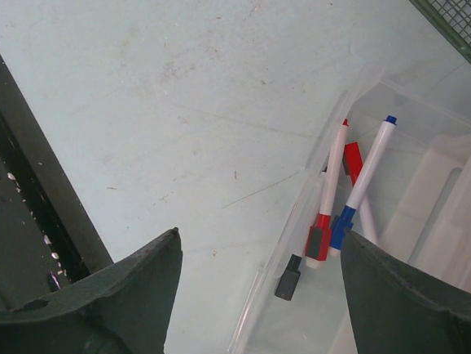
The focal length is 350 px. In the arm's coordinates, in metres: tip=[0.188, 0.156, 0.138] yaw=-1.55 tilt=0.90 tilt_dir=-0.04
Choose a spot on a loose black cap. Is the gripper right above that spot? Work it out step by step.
Loose black cap: at (289, 283)
Where the gripper would land: (247, 219)
Error right in the picture ~ 0.030 m
Error up in the picture ~ -0.047 m
Picture right, in the arm's axes = (cos(yaw), sin(yaw)) = (cos(-1.55), sin(-1.55)) = (0.021, -1.000)
Picture up, in the arm's axes = (-sin(yaw), cos(yaw)) = (1.000, 0.021)
Move = error right * picture right + error up * picture up = 0.030 * (0.021, -1.000) + (-0.047) * (1.000, 0.021) = (-0.046, -0.031) m
Goal = tip + move = (0.188, 0.156) + (-0.046, -0.031) = (0.142, 0.125) m
Length of the move = sqrt((-0.046)**2 + (-0.031)**2) = 0.055 m
Lined up (within 0.02 m)? 0.055 >= 0.02, so no
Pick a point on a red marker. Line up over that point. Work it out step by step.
Red marker: at (329, 192)
Where the gripper would land: (247, 219)
Error right in the picture ~ 0.059 m
Error up in the picture ~ 0.021 m
Picture right, in the arm's axes = (cos(yaw), sin(yaw)) = (cos(-1.55), sin(-1.55)) = (0.021, -1.000)
Picture up, in the arm's axes = (-sin(yaw), cos(yaw)) = (1.000, 0.021)
Move = error right * picture right + error up * picture up = 0.059 * (0.021, -1.000) + 0.021 * (1.000, 0.021) = (0.022, -0.059) m
Goal = tip + move = (0.188, 0.156) + (0.022, -0.059) = (0.210, 0.097) m
Length of the move = sqrt(0.022**2 + (-0.059)**2) = 0.063 m
Lined up before moving (within 0.02 m)? 0.063 >= 0.02, so no
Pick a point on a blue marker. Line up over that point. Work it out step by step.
Blue marker: at (363, 175)
Where the gripper would land: (247, 219)
Error right in the picture ~ 0.084 m
Error up in the picture ~ 0.033 m
Picture right, in the arm's axes = (cos(yaw), sin(yaw)) = (cos(-1.55), sin(-1.55)) = (0.021, -1.000)
Picture up, in the arm's axes = (-sin(yaw), cos(yaw)) = (1.000, 0.021)
Move = error right * picture right + error up * picture up = 0.084 * (0.021, -1.000) + 0.033 * (1.000, 0.021) = (0.035, -0.083) m
Goal = tip + move = (0.188, 0.156) + (0.035, -0.083) = (0.223, 0.073) m
Length of the move = sqrt(0.035**2 + (-0.083)**2) = 0.090 m
Lined up before moving (within 0.02 m)? 0.090 >= 0.02, so no
